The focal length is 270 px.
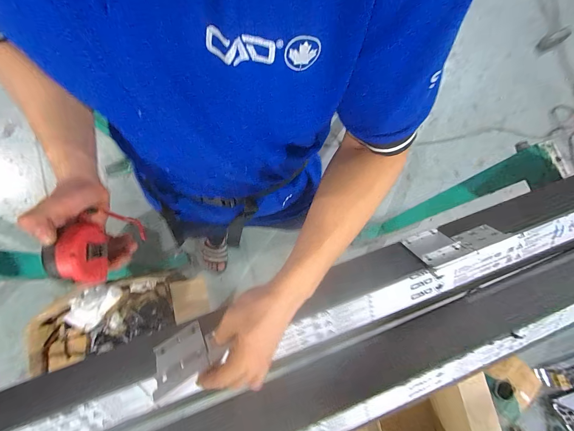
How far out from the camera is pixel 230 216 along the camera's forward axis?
46.9 cm

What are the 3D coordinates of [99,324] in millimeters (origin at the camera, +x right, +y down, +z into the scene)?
(-668, 388, 965)

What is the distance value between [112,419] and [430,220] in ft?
4.672

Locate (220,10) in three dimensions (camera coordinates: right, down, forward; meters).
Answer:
(-0.042, -0.130, 0.172)

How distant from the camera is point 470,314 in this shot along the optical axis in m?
0.572

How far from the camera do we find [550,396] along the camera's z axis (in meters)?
1.153

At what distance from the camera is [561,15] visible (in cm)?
160.0

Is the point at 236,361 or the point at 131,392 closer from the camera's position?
the point at 236,361

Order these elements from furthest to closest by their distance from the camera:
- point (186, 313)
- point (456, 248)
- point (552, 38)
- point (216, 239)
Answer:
point (552, 38)
point (216, 239)
point (186, 313)
point (456, 248)

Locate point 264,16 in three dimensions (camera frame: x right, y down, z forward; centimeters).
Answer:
(-1.4, -12.8, 17.5)

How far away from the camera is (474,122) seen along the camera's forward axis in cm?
152.8

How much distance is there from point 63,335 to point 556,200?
4.825 feet

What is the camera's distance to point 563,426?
1.150 meters

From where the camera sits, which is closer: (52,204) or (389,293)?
(52,204)

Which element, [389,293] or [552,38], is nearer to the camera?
[389,293]

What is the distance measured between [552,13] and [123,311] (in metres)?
2.775

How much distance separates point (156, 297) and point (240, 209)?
2.524 feet

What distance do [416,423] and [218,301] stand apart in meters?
1.085

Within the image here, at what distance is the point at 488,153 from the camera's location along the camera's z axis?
1439mm

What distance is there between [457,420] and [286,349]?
1.036 meters

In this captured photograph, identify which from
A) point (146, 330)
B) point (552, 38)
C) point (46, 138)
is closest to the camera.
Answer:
point (46, 138)

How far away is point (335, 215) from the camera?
1.076ft

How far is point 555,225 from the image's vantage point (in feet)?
1.453
